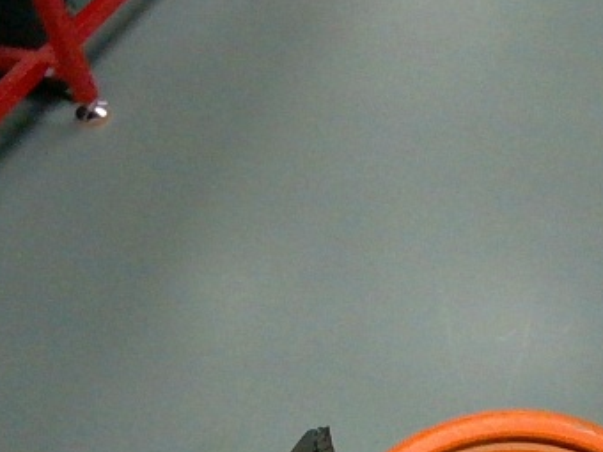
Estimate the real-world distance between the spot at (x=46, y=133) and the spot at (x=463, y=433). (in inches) 72.9 in.
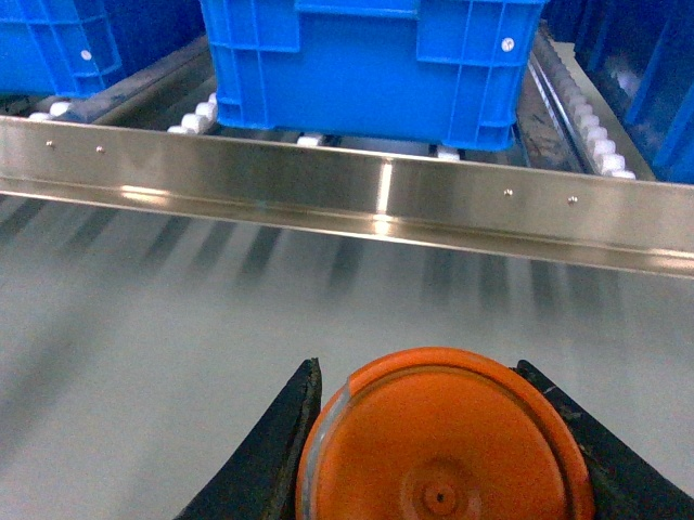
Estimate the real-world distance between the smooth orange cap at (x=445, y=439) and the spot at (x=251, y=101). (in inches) 18.0 in.
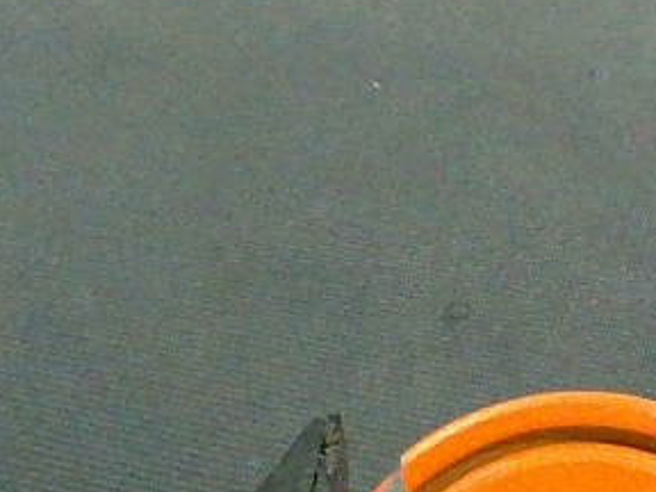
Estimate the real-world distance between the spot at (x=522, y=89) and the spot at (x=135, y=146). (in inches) 6.0 in.
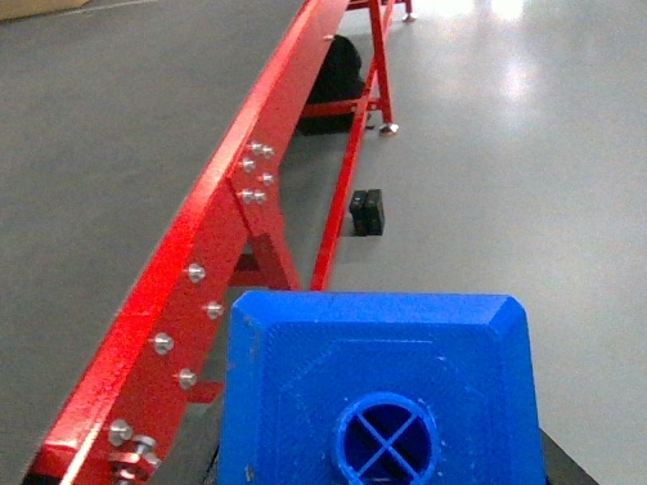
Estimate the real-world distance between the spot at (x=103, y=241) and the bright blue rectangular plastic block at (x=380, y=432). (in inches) 22.1 in.
